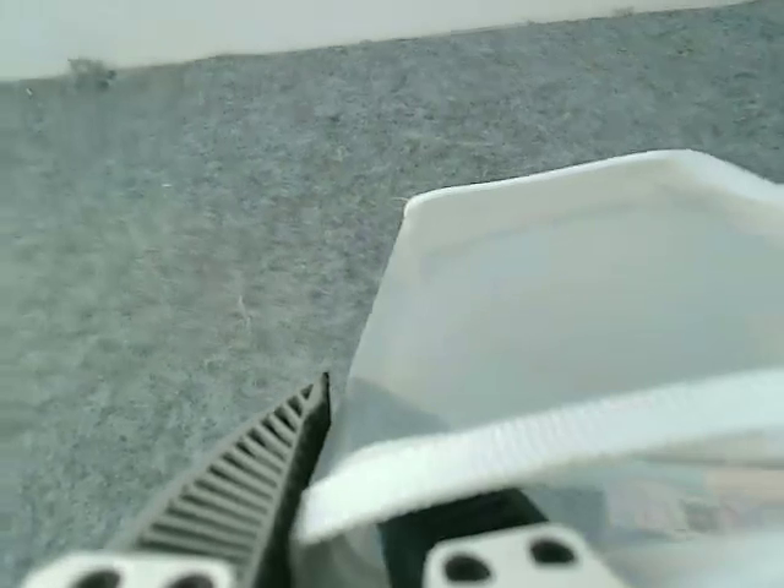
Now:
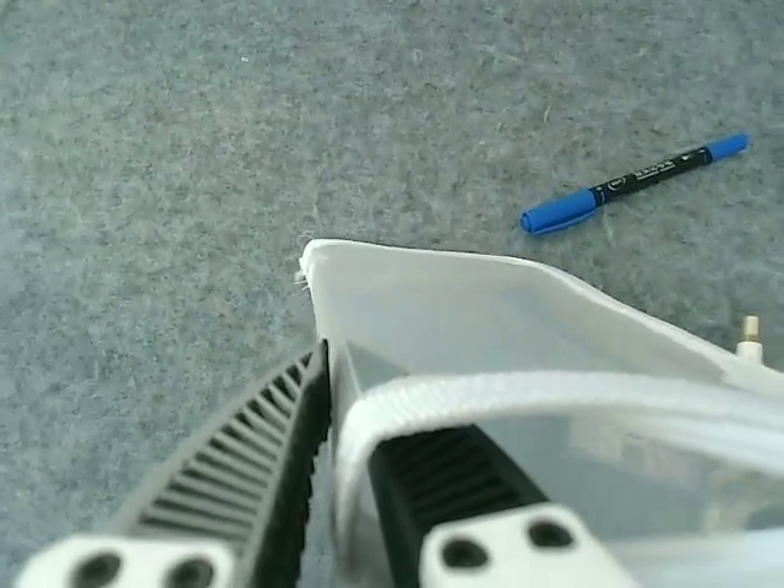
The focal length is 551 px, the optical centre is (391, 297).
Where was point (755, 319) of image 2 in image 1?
out of view
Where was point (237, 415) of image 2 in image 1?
on the gripper
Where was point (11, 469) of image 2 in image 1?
out of view
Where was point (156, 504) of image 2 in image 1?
on the gripper
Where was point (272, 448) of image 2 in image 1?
on the gripper
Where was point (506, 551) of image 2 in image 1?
on the gripper
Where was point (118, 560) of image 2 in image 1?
on the gripper
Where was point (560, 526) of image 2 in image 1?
on the gripper
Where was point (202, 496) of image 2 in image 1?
on the gripper
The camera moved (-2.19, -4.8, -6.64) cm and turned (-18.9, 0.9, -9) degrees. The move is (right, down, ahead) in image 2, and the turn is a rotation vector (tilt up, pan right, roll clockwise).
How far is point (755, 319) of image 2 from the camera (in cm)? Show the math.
In image 1: out of view, so can't triangulate
Depth by eye ~ 27.1 cm
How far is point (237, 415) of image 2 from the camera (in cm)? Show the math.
In image 1: it moves with the camera, so can't triangulate
Depth by eye ~ 10.8 cm
